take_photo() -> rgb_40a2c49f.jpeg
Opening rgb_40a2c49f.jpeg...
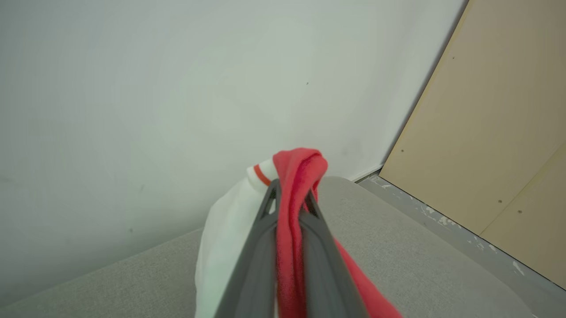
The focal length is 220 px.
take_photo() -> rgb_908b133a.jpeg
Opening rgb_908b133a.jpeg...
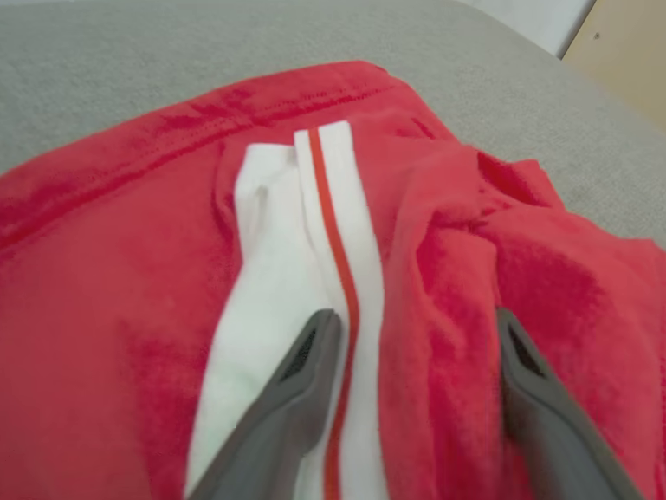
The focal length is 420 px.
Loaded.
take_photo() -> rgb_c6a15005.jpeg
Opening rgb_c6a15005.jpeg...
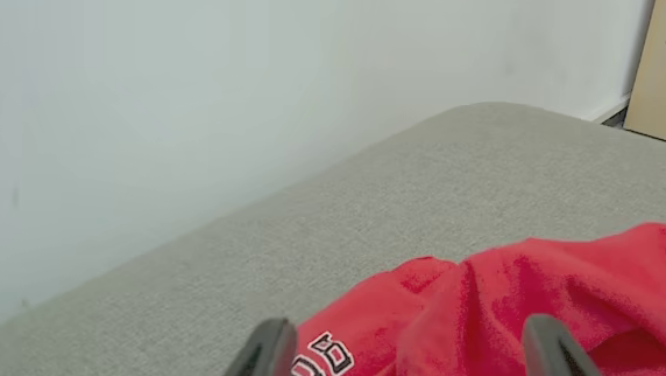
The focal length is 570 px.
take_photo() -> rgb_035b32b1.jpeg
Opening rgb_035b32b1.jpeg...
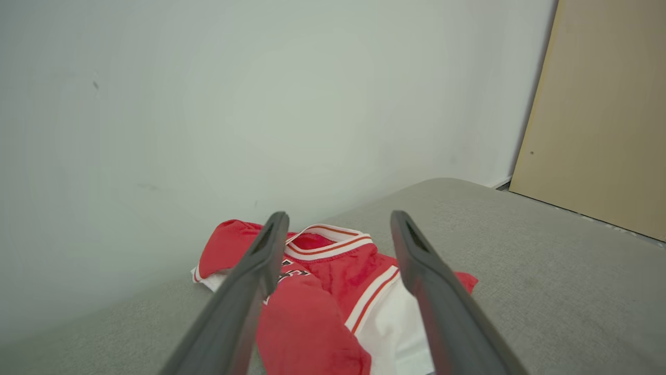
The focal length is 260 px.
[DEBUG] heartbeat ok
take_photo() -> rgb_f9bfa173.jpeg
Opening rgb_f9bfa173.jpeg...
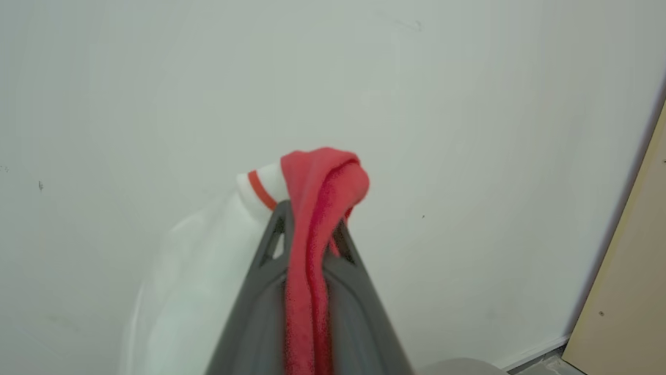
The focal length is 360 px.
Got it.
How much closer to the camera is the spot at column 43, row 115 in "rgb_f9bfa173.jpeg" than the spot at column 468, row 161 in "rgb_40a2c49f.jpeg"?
70.2 cm
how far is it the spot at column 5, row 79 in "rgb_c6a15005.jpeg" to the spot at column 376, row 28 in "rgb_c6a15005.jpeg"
around 40.6 cm
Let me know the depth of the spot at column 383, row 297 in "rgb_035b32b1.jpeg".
around 26.3 cm
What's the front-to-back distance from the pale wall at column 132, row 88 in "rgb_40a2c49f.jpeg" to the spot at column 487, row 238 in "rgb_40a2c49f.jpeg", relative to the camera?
around 72.7 cm
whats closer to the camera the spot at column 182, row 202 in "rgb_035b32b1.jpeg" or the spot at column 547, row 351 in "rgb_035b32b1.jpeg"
the spot at column 547, row 351 in "rgb_035b32b1.jpeg"
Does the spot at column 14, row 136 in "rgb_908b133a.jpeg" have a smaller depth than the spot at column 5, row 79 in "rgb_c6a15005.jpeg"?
yes
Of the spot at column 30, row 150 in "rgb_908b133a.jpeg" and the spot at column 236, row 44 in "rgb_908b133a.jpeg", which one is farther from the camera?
the spot at column 236, row 44 in "rgb_908b133a.jpeg"
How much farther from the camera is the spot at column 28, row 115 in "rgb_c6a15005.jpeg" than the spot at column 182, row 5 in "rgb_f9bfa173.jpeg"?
12.2 cm
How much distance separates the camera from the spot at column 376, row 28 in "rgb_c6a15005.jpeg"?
around 72.1 cm
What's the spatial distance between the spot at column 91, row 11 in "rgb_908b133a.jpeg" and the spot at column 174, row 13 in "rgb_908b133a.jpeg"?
around 4.9 cm
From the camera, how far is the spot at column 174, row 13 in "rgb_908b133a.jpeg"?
around 30.5 cm
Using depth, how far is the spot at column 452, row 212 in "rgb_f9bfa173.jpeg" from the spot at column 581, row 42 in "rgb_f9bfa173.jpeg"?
around 48.4 cm
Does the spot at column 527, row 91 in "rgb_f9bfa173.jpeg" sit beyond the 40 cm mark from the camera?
yes
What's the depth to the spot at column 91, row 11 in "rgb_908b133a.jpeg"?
around 27.8 cm
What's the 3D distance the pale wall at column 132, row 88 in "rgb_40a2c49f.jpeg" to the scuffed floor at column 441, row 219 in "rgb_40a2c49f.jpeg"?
around 143.6 cm
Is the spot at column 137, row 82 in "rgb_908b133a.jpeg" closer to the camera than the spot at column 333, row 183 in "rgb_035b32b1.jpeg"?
yes
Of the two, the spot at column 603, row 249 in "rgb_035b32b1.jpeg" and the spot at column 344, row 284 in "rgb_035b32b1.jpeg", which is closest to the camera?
the spot at column 344, row 284 in "rgb_035b32b1.jpeg"
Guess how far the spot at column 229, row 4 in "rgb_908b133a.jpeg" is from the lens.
around 33.9 cm
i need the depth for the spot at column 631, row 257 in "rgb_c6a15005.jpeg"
around 18.2 cm
